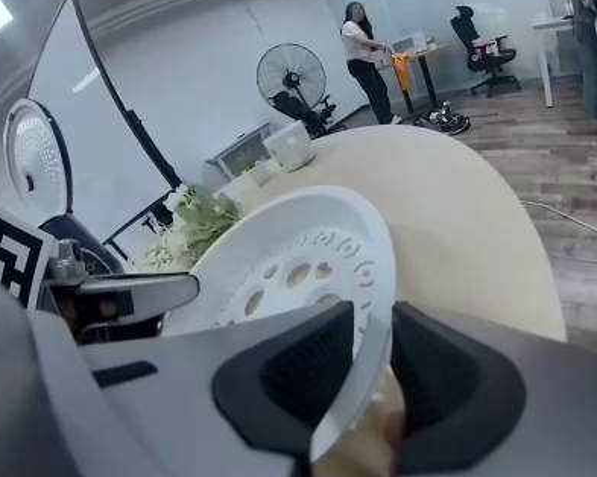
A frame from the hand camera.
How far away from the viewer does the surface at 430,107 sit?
The depth is 221.5 cm.

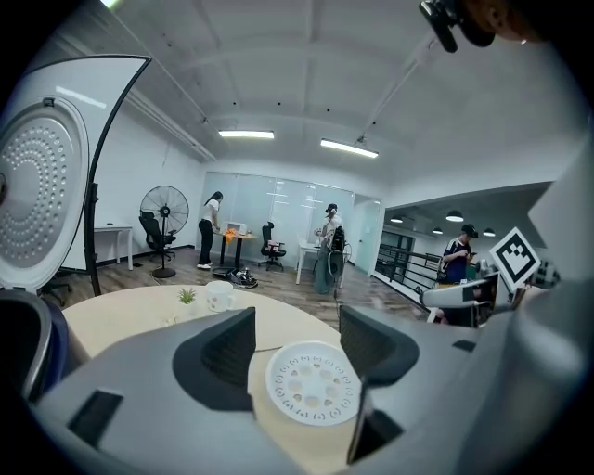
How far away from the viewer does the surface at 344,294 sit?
The depth is 244.5 cm.

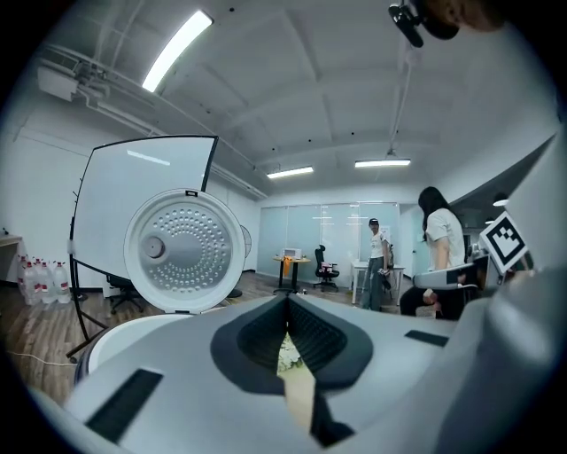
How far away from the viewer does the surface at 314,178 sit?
The depth is 410.4 cm.

